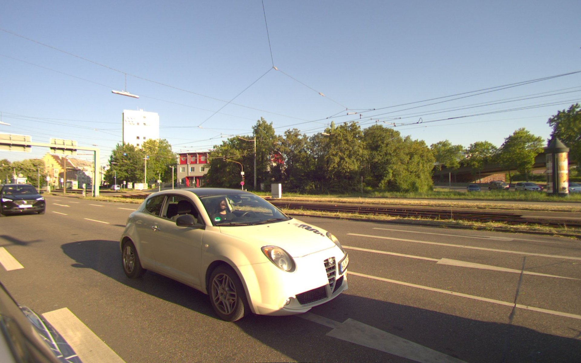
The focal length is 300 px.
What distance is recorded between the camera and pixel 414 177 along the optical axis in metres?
49.2

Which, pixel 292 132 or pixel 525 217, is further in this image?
pixel 292 132

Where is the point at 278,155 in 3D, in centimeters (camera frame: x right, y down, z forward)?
(-147, -477, 5898)

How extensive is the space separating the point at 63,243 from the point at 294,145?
47637mm

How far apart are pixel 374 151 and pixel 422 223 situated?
125 feet

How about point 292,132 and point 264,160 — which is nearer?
point 292,132

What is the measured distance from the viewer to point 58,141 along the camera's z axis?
34645 millimetres

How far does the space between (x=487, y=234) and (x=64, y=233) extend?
13332 millimetres

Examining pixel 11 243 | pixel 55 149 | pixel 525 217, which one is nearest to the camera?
pixel 11 243

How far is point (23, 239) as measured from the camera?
29.2 ft

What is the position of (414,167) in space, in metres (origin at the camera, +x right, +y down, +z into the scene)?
(22.58, -2.30, 52.92)

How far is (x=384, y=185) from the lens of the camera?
48.8 m

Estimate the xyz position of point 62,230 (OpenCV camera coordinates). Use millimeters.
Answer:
(-7922, 1723, 10686)

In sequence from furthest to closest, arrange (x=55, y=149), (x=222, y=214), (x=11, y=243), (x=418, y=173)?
(x=418, y=173) → (x=55, y=149) → (x=11, y=243) → (x=222, y=214)

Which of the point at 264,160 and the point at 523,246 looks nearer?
the point at 523,246

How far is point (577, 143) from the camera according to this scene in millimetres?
56904

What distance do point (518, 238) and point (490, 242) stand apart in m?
1.40

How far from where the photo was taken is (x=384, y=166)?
4618 cm

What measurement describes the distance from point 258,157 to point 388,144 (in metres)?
25.9

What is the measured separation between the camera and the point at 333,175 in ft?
169

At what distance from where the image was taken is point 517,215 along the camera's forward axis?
48.7ft

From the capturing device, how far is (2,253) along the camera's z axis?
7.06m

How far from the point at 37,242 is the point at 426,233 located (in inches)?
444
